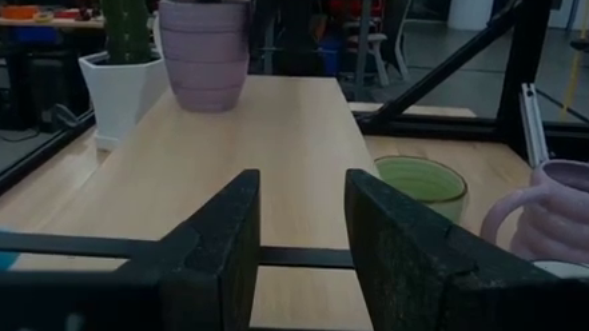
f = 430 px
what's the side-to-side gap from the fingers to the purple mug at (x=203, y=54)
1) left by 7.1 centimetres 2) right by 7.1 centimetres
1
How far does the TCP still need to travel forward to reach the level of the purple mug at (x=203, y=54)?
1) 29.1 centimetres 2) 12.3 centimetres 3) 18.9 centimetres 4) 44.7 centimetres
1
